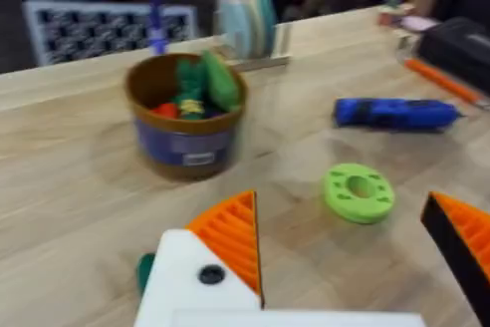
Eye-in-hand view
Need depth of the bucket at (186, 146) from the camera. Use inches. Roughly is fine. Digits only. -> 15
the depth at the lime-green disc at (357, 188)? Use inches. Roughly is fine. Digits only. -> 18
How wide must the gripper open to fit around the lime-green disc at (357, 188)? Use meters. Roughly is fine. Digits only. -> 0.09
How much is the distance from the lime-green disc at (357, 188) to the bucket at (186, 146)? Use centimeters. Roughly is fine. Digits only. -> 23
